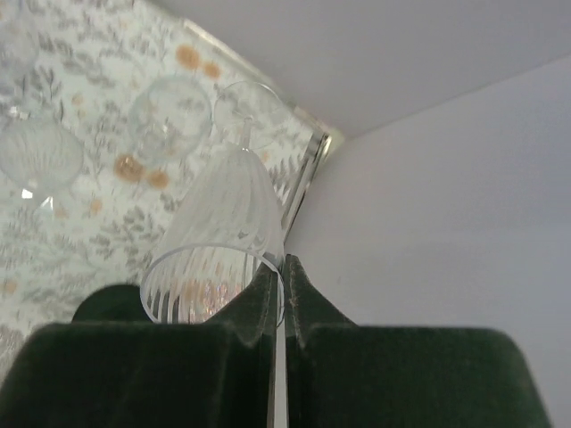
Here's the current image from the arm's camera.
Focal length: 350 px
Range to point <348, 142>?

about 0.690 m

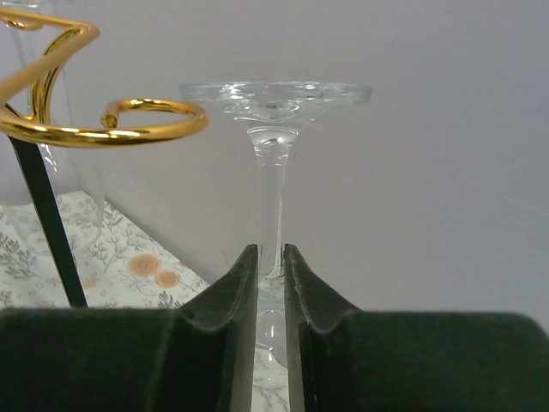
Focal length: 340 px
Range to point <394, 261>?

about 0.281 m

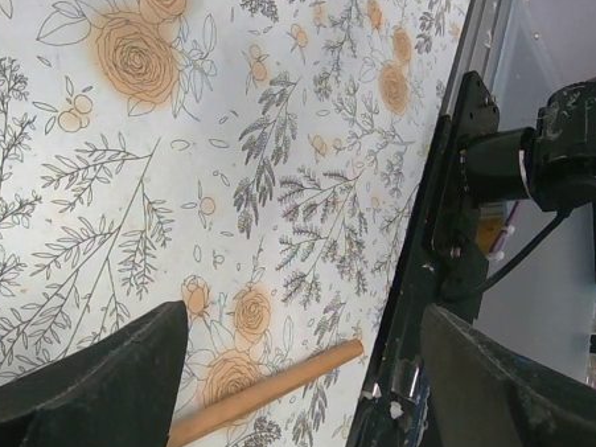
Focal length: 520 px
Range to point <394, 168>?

about 0.402 m

